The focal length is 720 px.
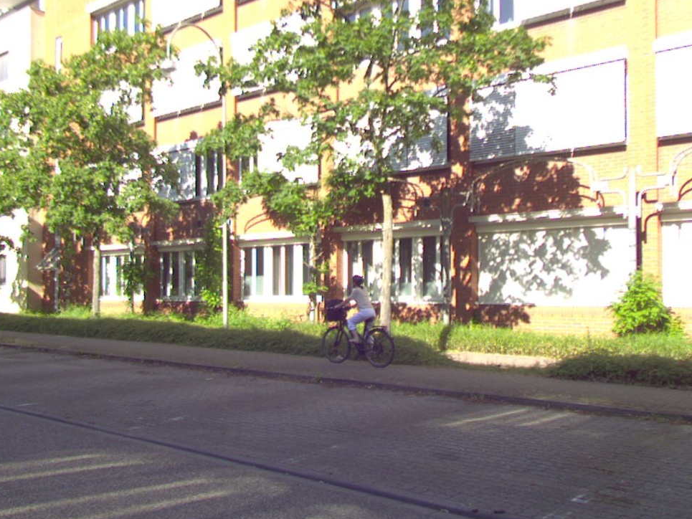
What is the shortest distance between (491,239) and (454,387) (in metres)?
8.96

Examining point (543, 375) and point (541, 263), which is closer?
point (543, 375)

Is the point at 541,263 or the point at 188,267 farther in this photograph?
the point at 188,267

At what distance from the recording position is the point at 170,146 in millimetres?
27388

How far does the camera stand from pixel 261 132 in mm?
15286

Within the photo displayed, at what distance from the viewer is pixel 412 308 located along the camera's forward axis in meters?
20.3

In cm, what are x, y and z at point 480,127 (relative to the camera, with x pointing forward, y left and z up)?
(1890, -350, 335)

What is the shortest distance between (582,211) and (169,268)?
18.9 meters

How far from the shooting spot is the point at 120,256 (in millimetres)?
29559

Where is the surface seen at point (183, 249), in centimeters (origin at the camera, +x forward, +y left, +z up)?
(2686, 619, 34)

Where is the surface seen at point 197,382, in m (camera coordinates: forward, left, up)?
(12.02, 2.53, -2.03)

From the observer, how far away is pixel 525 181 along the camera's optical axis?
1834cm

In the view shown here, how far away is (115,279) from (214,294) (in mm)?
8053

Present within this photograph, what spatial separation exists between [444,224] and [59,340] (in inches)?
457

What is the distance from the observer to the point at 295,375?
12.1 meters

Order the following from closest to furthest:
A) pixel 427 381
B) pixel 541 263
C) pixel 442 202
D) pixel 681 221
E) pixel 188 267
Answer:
pixel 427 381 < pixel 681 221 < pixel 541 263 < pixel 442 202 < pixel 188 267

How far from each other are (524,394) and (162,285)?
20509 millimetres

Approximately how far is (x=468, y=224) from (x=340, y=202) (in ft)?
12.8

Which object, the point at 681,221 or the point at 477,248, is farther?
the point at 477,248

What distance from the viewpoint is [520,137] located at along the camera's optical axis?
1821 cm

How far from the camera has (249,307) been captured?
2443 cm

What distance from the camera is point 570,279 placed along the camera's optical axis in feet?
58.4

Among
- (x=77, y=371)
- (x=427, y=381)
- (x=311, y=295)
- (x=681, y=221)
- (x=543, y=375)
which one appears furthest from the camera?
(x=311, y=295)
